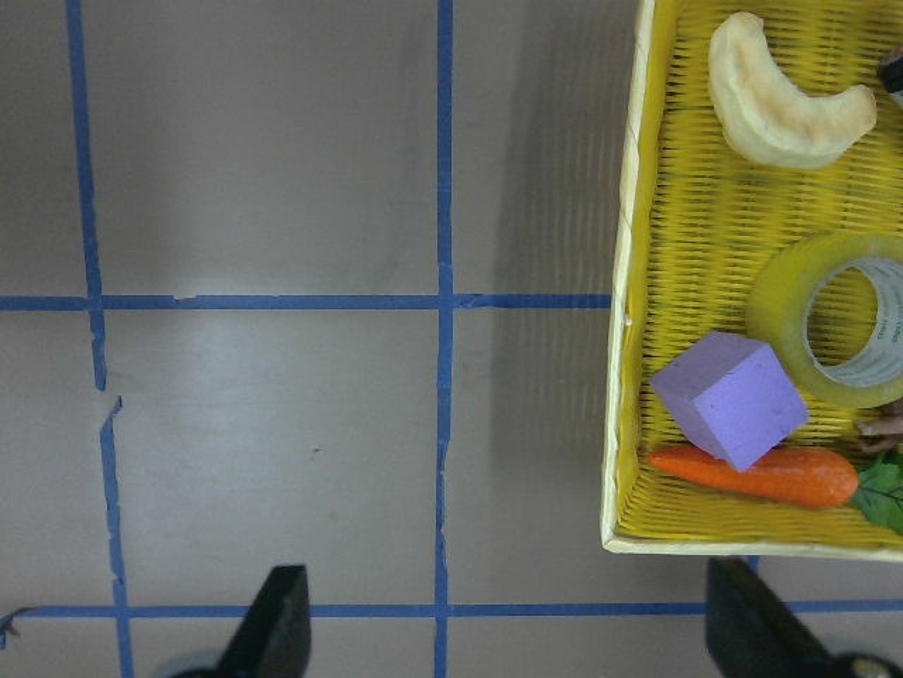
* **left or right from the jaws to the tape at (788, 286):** right
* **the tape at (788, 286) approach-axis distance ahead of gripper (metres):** 0.265
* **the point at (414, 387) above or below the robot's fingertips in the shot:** above
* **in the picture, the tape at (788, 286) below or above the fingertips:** above
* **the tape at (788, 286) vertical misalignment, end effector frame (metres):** 0.066 up
